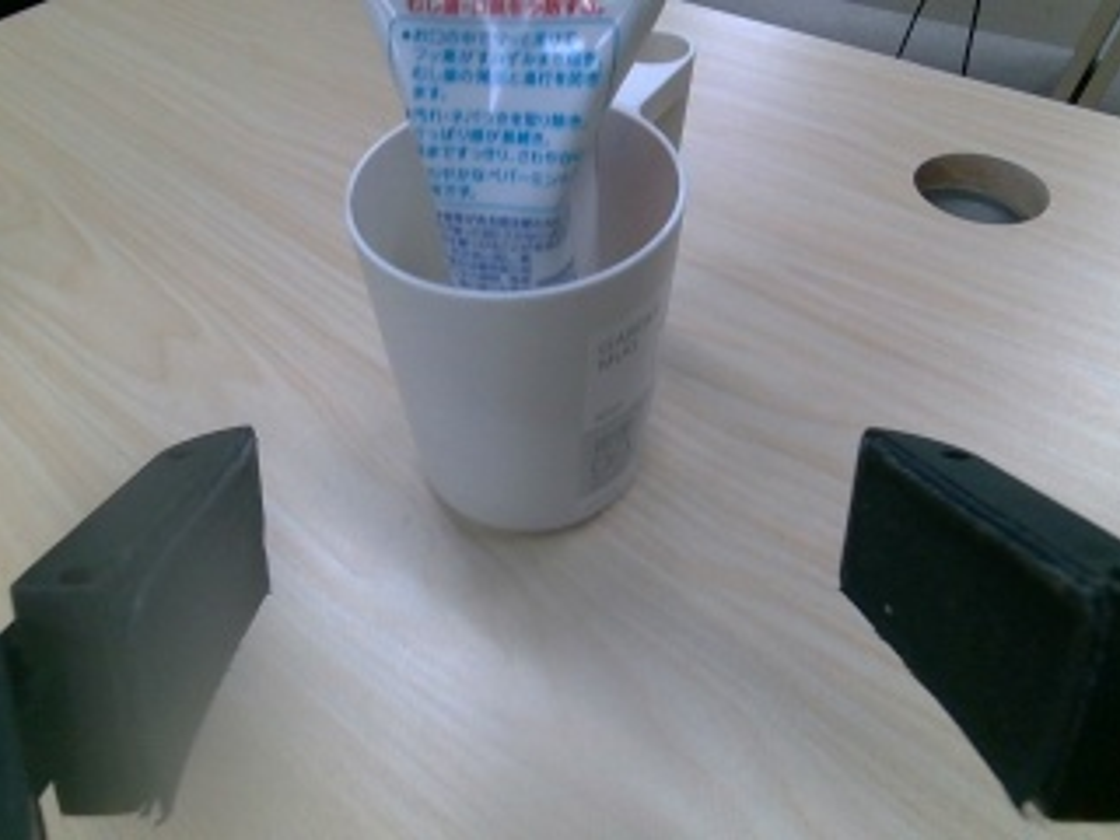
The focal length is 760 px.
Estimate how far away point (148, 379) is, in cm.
27.6
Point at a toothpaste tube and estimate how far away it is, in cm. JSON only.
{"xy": [509, 68], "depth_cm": 13.5}
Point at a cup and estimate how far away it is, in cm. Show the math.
Pixel: (526, 365)
Edges: (382, 339), (667, 307)
Size in pixels = √((667 - 382)² + (339 - 307)²) = 287 px
Physical size ≈ 6.5 cm
Depth = focal length × physical size / size in pixels = 760 × 6.5 / 287 = 17.2 cm
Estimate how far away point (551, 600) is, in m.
0.210
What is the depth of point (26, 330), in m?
0.299
